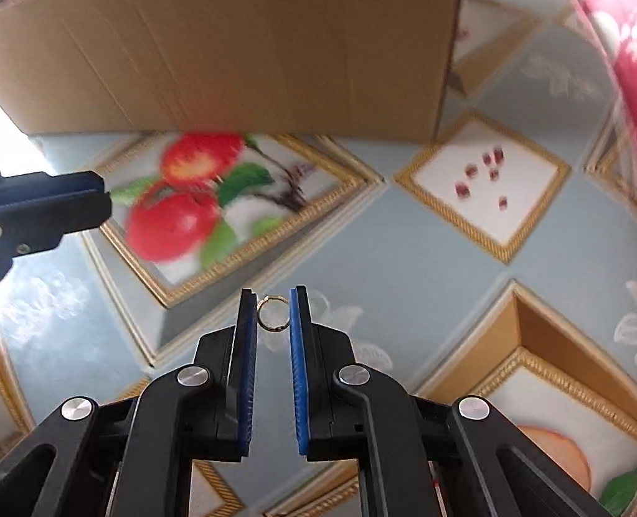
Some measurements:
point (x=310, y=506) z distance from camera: 12.1 centimetres
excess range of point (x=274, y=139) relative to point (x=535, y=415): 7.2 centimetres
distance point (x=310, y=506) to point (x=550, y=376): 10.2 centimetres
